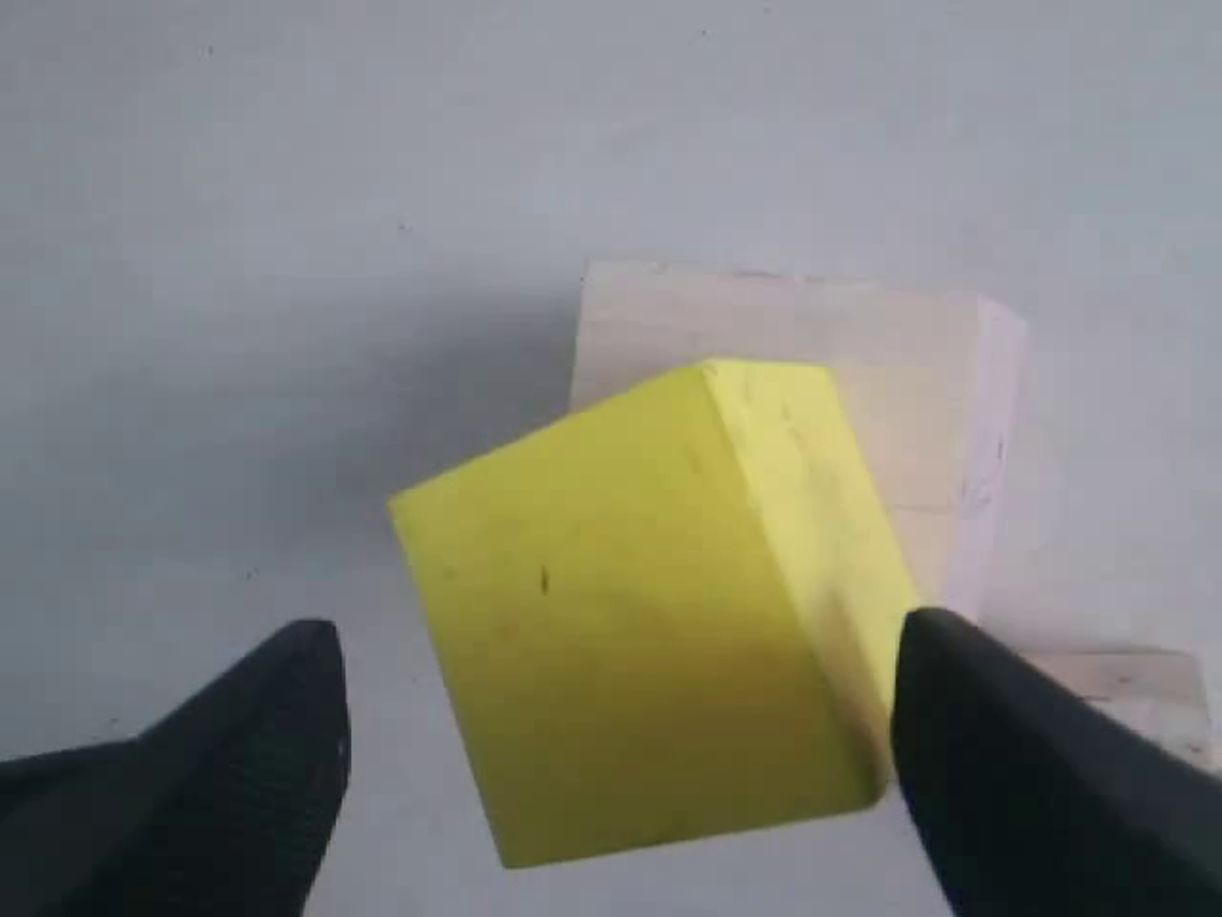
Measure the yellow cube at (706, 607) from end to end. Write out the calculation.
True size: about 7.8 cm
Opposite edges: (449, 689), (897, 548)
Size in pixels = sqrt((897 - 449)^2 + (689 - 548)^2) = 470 px
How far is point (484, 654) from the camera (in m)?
0.141
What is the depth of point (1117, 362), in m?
0.221
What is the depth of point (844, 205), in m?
0.250
